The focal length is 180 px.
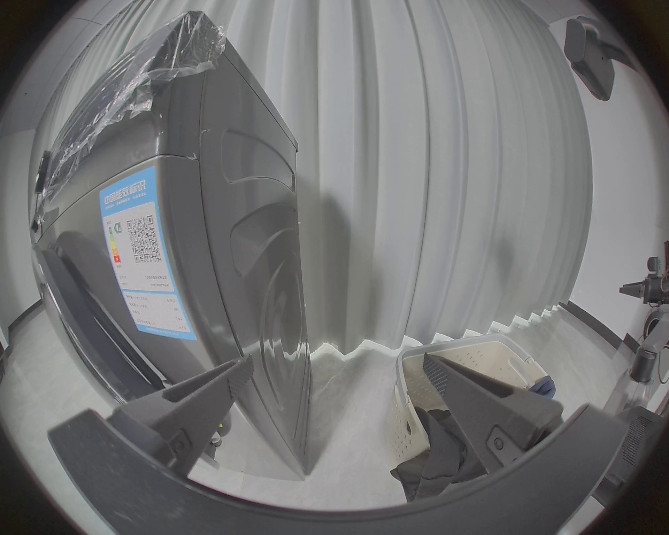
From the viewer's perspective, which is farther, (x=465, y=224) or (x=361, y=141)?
(x=465, y=224)

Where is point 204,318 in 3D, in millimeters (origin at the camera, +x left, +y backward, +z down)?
(85, -100, 34)

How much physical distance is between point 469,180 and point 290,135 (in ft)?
2.384

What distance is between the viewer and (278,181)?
0.272 metres

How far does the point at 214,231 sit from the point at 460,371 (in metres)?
0.167

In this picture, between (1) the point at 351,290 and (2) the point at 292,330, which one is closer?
(2) the point at 292,330

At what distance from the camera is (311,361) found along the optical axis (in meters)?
0.774

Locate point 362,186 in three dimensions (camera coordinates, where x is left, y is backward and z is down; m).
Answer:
(-0.091, -0.562, -0.266)

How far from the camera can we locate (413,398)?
1.555 feet

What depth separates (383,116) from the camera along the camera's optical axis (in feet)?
1.737

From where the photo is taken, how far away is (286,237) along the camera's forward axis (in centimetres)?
32.6

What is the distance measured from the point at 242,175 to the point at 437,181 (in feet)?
2.299

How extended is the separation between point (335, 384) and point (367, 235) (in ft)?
1.985

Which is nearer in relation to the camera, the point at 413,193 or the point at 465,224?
the point at 413,193

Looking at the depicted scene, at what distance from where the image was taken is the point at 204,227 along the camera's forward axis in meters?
0.099

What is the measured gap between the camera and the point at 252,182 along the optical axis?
0.173 meters

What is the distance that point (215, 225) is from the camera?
112 mm

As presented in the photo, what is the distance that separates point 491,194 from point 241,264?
0.893m

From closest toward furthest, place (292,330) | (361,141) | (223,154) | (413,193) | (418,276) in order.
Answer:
(223,154), (292,330), (361,141), (413,193), (418,276)

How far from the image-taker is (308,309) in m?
0.709

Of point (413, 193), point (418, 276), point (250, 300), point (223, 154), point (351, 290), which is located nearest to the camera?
point (223, 154)

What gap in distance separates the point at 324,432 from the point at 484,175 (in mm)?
1138

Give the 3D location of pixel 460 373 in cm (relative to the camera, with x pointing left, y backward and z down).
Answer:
(-5.9, -6.7, 5.0)
